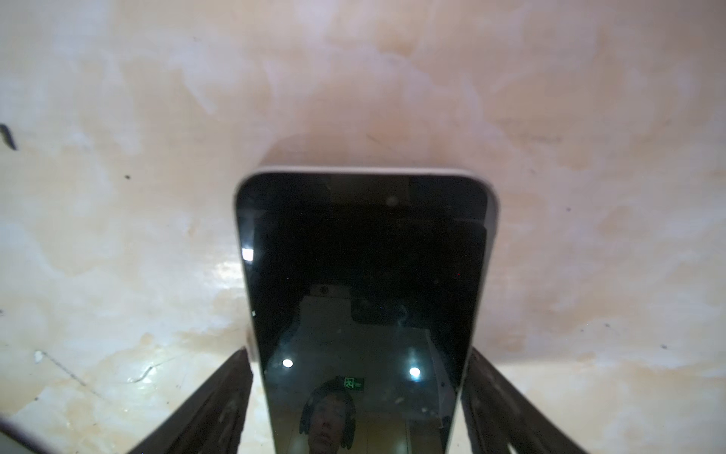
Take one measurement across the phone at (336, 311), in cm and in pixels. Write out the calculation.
Physical size ~ 7.2 cm
Edge pixels: (249, 311), (476, 311)
Size in the image = 476 - 249 = 227 px
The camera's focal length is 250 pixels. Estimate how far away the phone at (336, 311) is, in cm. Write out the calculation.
Depth = focal length * physical size / size in the image = 250 * 7.2 / 227 = 7.9 cm
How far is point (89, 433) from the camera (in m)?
0.12
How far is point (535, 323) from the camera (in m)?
0.09
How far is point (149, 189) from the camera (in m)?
0.08
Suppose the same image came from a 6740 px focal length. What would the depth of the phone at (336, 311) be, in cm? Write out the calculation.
Depth = focal length * physical size / size in the image = 6740 * 7.2 / 227 = 213.8 cm
